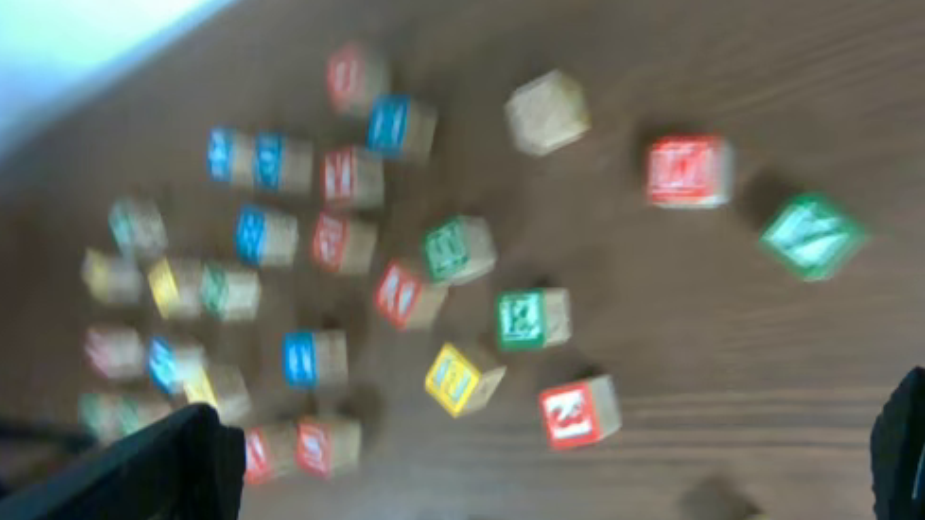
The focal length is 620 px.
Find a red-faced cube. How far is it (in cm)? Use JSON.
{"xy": [579, 407], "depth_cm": 32.1}
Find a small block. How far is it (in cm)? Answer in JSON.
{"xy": [545, 106], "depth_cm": 34.5}
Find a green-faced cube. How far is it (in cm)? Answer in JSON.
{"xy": [816, 237], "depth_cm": 27.3}
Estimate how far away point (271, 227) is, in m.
0.464
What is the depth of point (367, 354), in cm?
43.6
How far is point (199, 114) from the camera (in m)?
0.557
